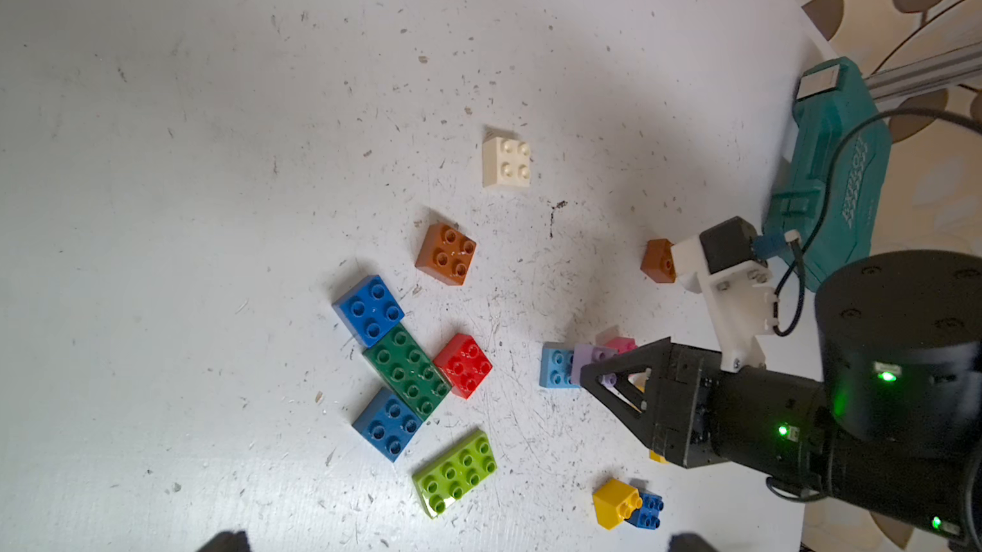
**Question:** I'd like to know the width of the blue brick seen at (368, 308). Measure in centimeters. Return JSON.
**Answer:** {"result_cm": 3.4}

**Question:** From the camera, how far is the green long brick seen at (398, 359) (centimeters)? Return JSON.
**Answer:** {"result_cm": 28.9}

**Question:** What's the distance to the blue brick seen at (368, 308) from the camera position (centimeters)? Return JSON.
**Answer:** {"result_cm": 26.7}

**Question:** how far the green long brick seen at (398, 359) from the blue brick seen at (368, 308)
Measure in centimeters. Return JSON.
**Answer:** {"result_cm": 4.2}

